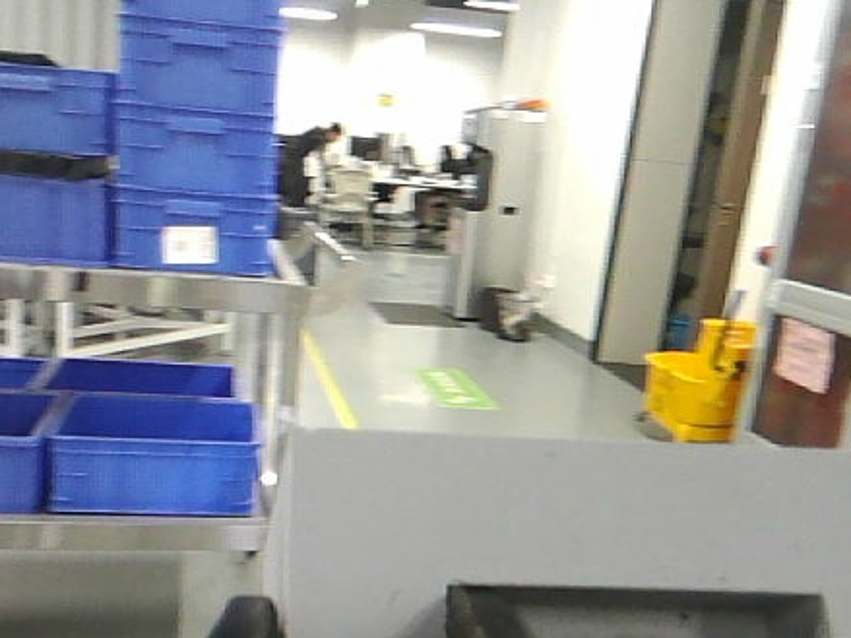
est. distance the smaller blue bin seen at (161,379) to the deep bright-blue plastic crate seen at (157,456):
0.57 metres
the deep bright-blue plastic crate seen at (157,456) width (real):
0.41 metres
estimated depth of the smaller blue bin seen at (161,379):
2.48 metres
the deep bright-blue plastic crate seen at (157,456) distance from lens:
1.94 metres
